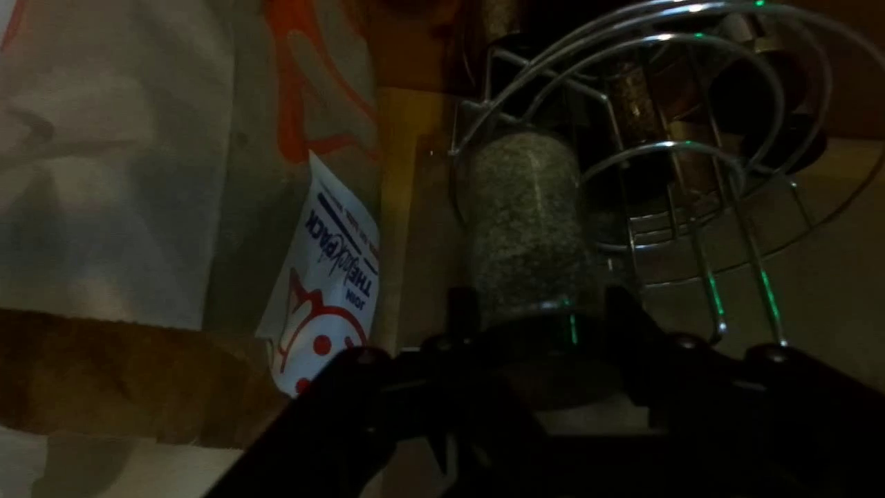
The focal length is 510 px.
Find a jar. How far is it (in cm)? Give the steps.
Position in the image: (529, 215)
Opposite edges: (467, 229), (580, 224)
Size in the image = √((580 − 467)² + (229 − 224)²) = 113 px
Actual size ≈ 3.8 cm
Depth = focal length × actual size / size in the image = 510 × 3.8 / 113 = 17.2 cm
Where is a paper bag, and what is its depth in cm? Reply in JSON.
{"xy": [124, 152], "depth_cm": 13.1}
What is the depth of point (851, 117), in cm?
39.2
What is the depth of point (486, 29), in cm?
26.5
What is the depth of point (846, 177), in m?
0.388
